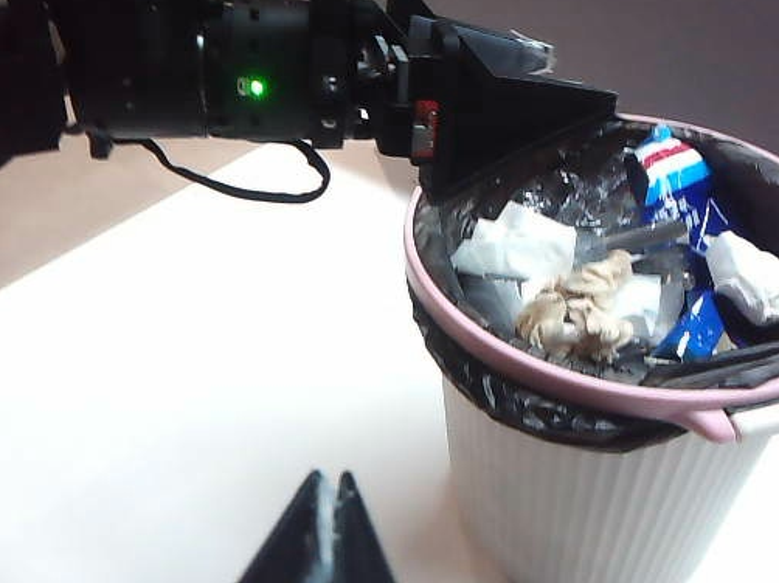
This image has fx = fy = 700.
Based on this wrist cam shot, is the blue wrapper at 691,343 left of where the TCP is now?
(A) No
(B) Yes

A

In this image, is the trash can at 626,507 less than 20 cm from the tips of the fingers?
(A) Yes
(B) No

B

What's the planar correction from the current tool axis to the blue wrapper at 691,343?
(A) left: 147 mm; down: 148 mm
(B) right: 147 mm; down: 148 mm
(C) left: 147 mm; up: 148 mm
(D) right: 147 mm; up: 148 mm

B

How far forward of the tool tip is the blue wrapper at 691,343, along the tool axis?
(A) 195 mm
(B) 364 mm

A

